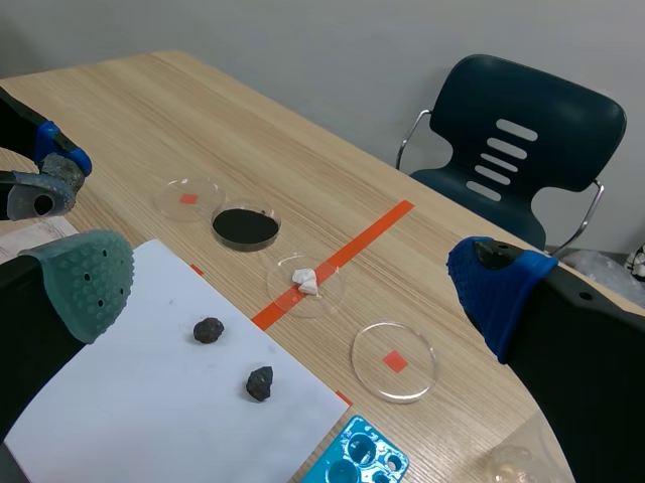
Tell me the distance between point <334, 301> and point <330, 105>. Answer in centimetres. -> My estimate is 112.3 cm.
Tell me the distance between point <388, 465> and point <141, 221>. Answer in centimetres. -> My estimate is 39.7 cm.
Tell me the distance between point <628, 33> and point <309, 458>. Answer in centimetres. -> My estimate is 132.5 cm.
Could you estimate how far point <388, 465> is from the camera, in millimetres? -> The camera is 268 mm from point <388, 465>.
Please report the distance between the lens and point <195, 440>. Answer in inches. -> Roughly 12.8 in.
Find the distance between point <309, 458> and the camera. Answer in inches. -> That's 13.0 in.
